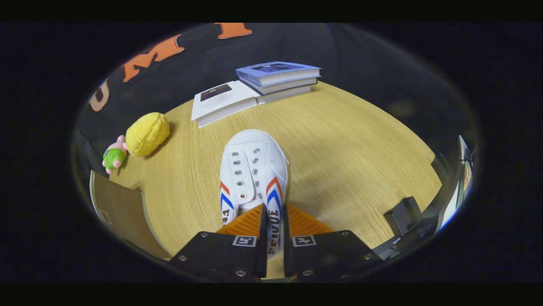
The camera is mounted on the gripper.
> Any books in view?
Yes
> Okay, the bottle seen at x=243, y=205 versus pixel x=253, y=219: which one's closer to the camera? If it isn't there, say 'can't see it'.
can't see it
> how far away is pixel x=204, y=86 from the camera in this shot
505 millimeters
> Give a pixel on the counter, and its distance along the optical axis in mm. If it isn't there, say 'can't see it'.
x=339, y=153, 211 millimeters
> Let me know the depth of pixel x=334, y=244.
62 millimeters
